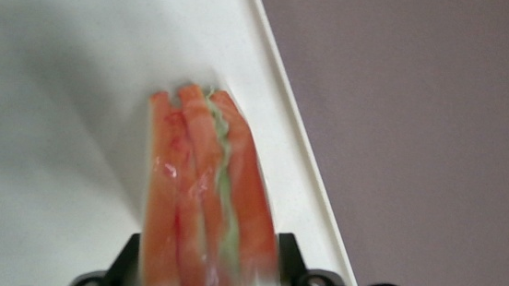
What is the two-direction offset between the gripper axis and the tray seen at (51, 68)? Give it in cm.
Go 9.1 cm left and 7.8 cm up.
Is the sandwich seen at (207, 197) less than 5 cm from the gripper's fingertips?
Yes.
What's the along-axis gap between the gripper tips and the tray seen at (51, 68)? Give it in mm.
Roughly 44 mm.
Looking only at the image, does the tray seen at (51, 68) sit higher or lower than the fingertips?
In the image, the tray seen at (51, 68) appears higher than the fingertips.
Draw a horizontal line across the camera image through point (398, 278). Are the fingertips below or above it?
In the camera image, the fingertips are above point (398, 278).
